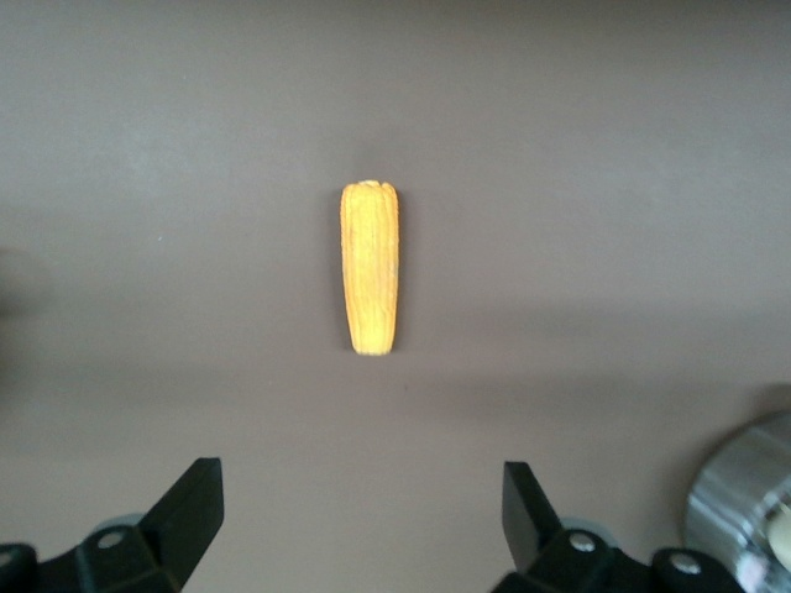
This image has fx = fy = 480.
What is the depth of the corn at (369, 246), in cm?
42.8
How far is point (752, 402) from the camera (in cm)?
49.0
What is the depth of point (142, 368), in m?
0.470
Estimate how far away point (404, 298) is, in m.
0.465
